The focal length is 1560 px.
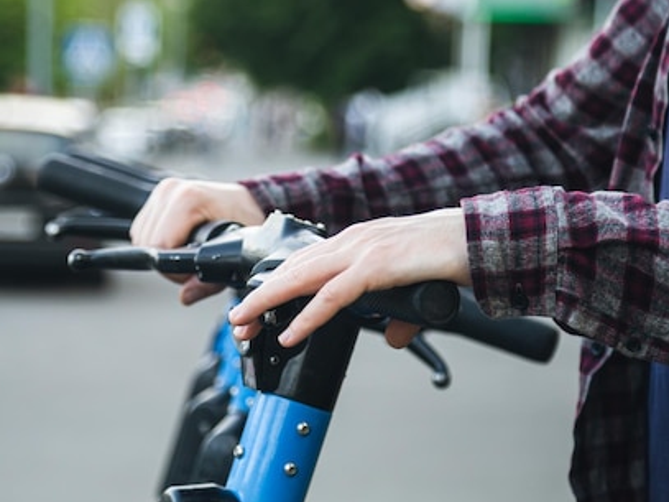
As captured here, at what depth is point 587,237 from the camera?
1.21 metres

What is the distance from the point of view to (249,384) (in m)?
1.30

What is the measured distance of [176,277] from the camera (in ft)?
5.57

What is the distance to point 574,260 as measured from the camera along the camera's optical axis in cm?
121

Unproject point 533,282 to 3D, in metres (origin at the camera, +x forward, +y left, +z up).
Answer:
(1.22, -0.16, -0.02)

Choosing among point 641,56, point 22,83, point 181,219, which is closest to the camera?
point 181,219

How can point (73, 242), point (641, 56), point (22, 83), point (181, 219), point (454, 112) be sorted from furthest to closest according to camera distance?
point (454, 112)
point (22, 83)
point (73, 242)
point (641, 56)
point (181, 219)

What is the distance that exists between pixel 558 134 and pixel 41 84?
35642mm

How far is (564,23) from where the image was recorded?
32904 mm

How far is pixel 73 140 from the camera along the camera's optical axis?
12.9 m

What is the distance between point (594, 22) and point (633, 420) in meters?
27.9

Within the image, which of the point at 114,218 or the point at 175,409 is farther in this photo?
the point at 175,409

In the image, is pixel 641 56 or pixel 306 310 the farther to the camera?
pixel 641 56

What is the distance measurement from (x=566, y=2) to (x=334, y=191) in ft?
90.7

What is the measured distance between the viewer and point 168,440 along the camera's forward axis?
732 cm

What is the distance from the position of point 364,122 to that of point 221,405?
39.5 meters

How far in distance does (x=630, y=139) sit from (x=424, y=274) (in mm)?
724

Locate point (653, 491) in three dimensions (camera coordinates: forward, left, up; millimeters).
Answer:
(1676, -344, -259)

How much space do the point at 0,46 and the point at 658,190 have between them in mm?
57955

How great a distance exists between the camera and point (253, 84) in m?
48.7

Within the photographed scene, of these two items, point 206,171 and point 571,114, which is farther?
point 206,171

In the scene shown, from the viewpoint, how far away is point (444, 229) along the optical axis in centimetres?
119

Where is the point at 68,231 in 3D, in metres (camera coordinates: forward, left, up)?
(1.79, 0.30, 0.02)
